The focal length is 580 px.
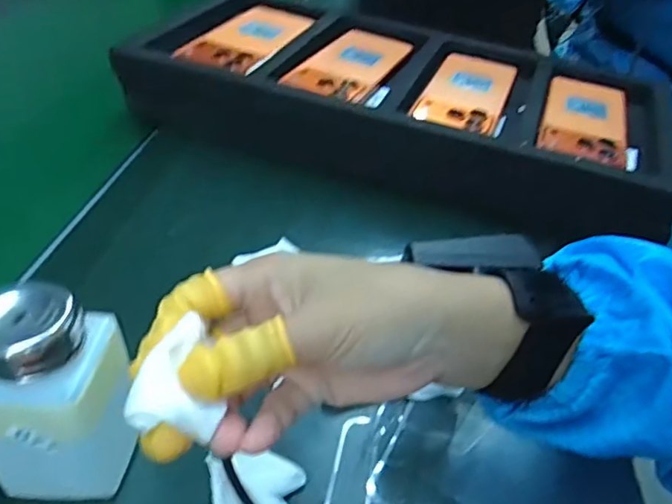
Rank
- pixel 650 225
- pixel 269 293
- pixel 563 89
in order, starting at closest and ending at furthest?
pixel 269 293, pixel 650 225, pixel 563 89

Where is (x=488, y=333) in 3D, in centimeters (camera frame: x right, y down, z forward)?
(6.0, 3.2, 22.5)

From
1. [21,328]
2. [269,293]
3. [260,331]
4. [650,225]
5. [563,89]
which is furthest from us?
[563,89]

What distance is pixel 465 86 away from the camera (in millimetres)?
555

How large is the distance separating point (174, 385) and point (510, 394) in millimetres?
132

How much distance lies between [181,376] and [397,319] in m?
0.074

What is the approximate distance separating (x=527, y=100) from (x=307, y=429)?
373 mm

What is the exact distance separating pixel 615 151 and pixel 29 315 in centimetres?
43.7

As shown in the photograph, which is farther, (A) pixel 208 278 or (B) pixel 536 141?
(B) pixel 536 141

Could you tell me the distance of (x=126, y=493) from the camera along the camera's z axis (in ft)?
0.970

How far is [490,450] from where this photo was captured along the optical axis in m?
0.314

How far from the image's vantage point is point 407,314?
204 millimetres

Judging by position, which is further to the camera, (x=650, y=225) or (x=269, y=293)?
(x=650, y=225)

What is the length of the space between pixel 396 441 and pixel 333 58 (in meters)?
0.392

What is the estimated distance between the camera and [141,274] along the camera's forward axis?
1.361 ft

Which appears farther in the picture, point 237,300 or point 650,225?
point 650,225

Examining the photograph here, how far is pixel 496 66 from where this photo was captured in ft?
1.953

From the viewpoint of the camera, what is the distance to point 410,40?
61.6 cm

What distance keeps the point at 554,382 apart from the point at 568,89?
1.347 feet

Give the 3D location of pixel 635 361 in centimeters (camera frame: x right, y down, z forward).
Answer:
(12.2, 4.5, 22.4)

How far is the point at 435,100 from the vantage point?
525mm

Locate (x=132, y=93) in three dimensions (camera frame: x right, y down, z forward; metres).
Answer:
(-0.177, -0.139, 0.545)

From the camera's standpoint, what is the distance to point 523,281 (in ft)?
0.764
